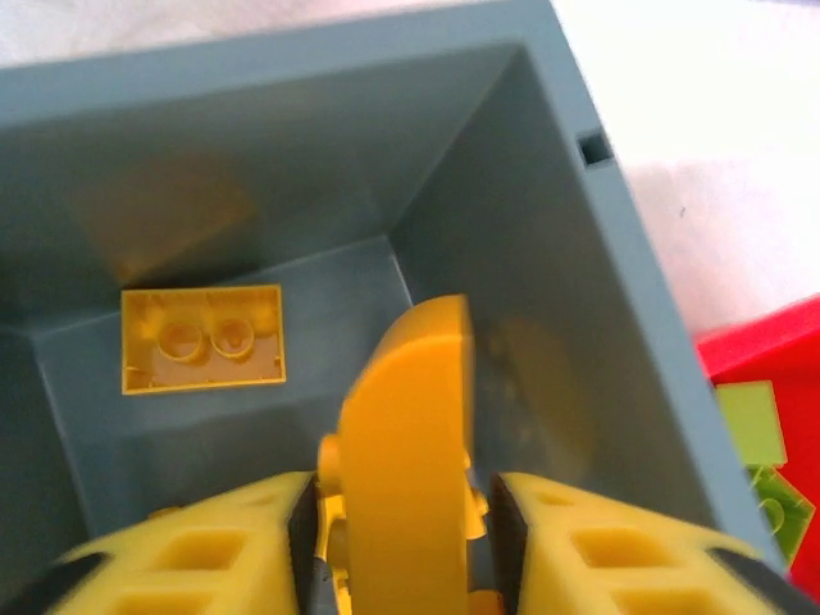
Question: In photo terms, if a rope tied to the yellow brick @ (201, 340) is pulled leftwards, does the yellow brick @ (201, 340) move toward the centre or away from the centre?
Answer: away from the centre

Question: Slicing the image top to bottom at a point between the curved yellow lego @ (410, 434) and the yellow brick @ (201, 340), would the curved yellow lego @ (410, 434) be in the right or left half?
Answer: right

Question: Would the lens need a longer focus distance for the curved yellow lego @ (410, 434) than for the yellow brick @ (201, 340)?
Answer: no

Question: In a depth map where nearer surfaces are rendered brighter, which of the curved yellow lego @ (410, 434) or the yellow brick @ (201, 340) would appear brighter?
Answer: the curved yellow lego

